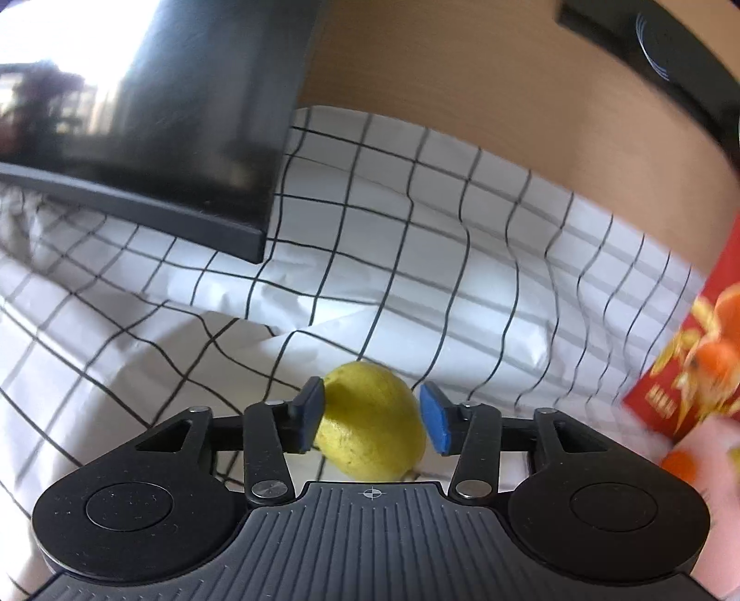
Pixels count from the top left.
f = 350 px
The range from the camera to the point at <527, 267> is 26 cm.
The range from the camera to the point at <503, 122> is 24 cm.
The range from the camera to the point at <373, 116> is 25 cm.
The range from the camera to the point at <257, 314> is 23 cm.
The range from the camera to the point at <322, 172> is 24 cm.
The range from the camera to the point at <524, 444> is 9 cm.
